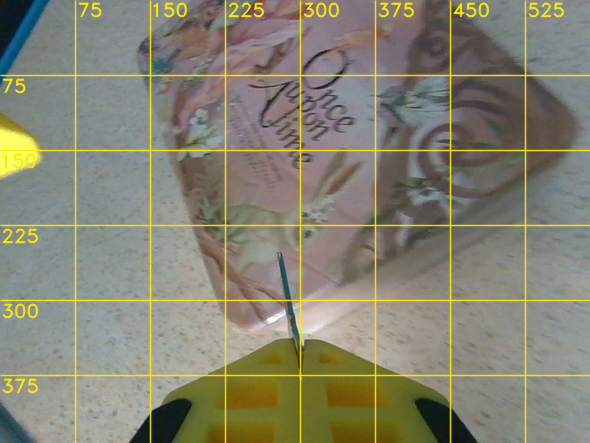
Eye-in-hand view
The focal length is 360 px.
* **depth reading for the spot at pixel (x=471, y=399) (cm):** 20
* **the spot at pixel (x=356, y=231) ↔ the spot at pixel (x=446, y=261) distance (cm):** 9
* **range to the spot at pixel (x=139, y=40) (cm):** 44
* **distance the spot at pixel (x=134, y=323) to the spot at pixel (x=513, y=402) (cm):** 28
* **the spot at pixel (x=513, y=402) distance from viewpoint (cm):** 19
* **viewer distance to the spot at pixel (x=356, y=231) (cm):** 16
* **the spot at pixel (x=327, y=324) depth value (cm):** 24
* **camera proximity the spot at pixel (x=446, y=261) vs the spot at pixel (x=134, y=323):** spot at pixel (x=446, y=261)
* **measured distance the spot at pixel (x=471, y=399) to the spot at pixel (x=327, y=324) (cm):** 9
